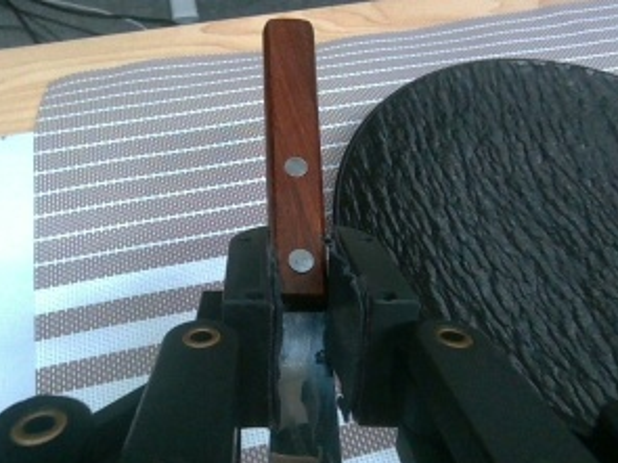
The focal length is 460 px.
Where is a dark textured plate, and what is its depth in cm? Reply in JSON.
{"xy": [520, 172], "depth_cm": 21.2}
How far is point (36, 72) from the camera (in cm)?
28.3
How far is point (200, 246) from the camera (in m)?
0.203
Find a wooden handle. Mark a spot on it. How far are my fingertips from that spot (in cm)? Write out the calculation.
Where the fingertips would meet: pixel (299, 278), depth ≈ 11.2 cm
Wooden handle: pixel (290, 59), depth ≈ 12.0 cm
Ahead = object depth - fingertip depth = 12.0 - 11.2 = 0.8 cm
Right of the fingertips ≈ -0.2 cm
Down from the fingertips ≈ -5.7 cm
Straight-line distance = sqrt(ahead^2 + right^2 + down^2) = sqrt(0.8^2 + (-0.2)^2 + (-5.7)^2) = 5.8 cm
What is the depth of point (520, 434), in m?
0.053
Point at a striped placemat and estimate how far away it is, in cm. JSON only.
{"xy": [151, 128], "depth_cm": 23.6}
